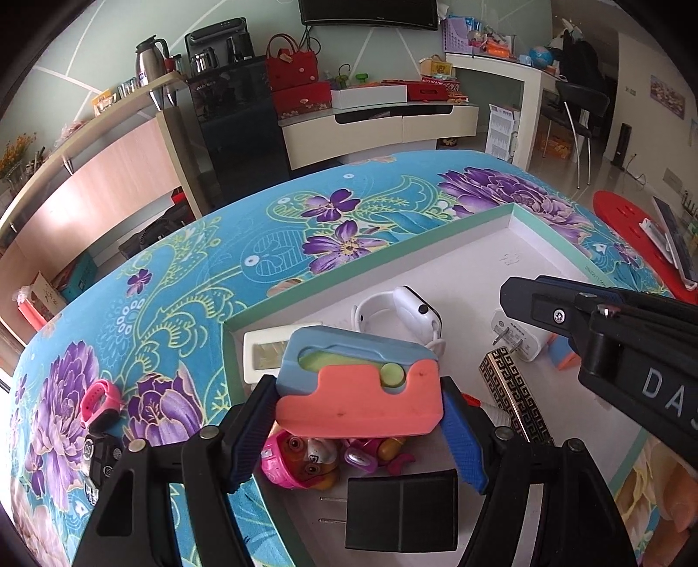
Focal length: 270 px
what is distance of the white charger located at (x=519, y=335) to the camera Looks like 14.7cm.
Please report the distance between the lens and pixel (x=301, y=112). Approximately 106.7cm.
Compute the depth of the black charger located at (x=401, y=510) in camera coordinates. It's roughly 9.0cm from the lens.
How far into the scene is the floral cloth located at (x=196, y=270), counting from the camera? Looks like 24.1cm.
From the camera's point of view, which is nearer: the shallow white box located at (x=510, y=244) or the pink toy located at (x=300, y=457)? The pink toy, by the look of it.
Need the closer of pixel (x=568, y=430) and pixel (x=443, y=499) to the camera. It's pixel (x=443, y=499).
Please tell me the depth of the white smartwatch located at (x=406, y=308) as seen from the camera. It's 15.8cm away.
